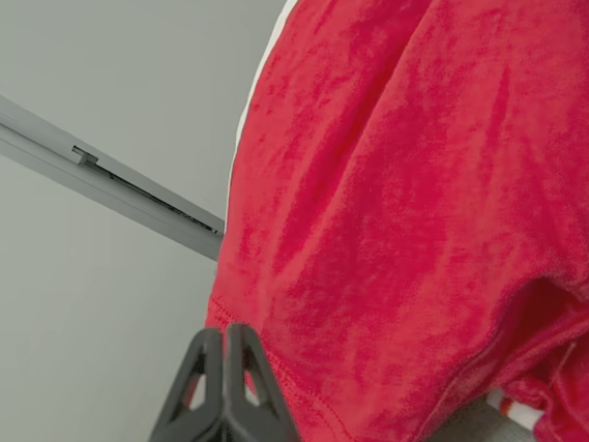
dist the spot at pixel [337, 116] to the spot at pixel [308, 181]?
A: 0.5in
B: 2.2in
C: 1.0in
C
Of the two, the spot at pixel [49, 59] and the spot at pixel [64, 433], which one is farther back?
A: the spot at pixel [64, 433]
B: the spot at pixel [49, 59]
A
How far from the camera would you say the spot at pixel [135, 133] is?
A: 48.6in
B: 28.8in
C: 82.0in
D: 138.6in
B
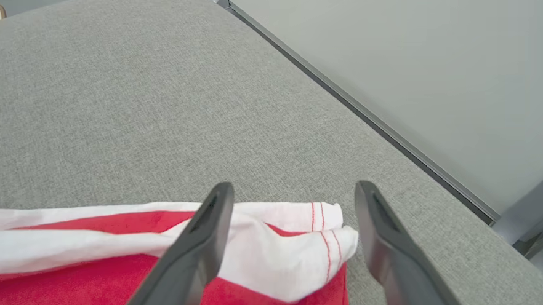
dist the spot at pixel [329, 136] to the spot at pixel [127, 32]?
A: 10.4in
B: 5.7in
A
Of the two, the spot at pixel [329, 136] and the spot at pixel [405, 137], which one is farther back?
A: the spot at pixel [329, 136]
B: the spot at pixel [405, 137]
B
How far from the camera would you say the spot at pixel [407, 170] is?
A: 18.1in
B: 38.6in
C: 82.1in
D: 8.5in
D
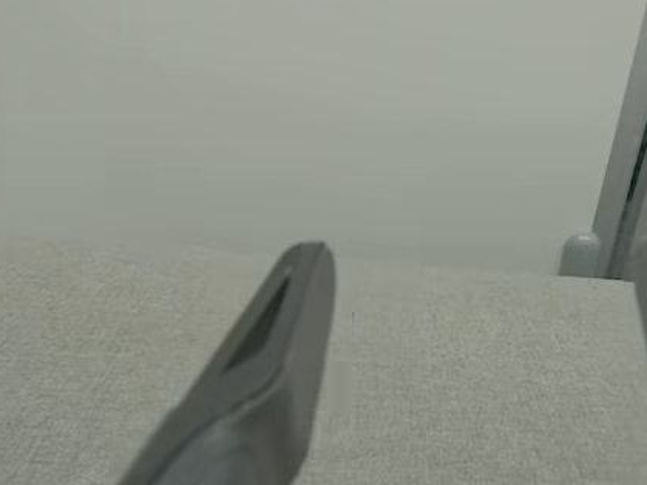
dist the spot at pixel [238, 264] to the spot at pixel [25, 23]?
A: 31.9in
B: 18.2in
B
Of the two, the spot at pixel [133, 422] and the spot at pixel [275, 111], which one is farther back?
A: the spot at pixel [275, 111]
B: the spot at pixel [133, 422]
A
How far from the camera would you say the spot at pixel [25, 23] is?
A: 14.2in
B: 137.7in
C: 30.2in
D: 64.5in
C
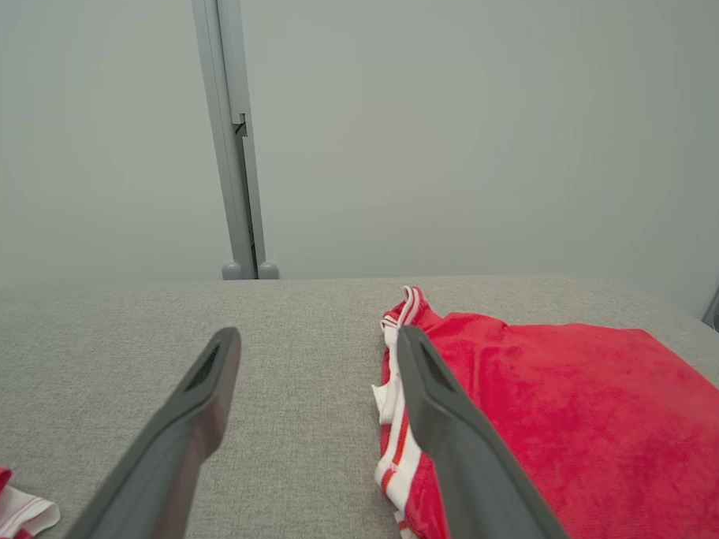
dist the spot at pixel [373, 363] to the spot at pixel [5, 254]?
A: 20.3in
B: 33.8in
B
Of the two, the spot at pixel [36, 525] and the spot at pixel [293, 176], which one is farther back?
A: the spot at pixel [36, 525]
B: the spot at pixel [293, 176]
B
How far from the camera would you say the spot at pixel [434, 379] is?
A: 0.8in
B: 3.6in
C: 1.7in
B
